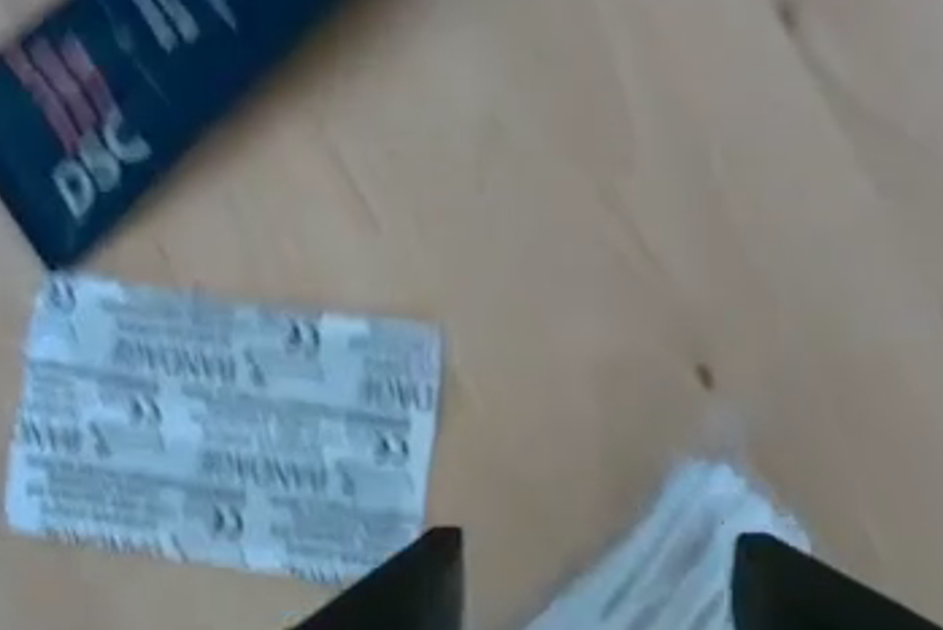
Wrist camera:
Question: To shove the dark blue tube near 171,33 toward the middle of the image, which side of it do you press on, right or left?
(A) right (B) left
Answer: B

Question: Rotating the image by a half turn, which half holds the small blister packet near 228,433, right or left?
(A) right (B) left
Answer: A

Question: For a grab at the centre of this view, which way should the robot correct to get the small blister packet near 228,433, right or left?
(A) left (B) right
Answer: A

